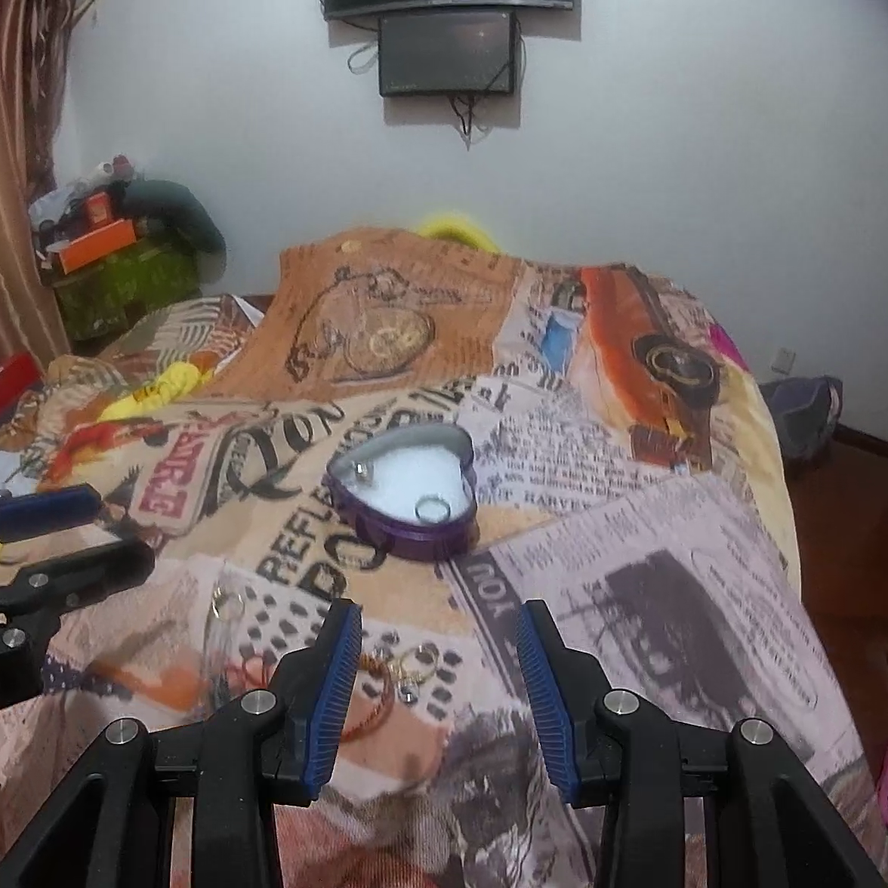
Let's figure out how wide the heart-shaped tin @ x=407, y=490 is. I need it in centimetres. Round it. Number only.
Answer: 9
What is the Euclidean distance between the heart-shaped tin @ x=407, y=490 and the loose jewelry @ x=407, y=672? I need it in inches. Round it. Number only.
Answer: 5
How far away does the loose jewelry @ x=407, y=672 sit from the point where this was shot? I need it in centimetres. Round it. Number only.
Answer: 22
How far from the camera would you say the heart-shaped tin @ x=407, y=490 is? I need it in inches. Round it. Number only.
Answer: 12
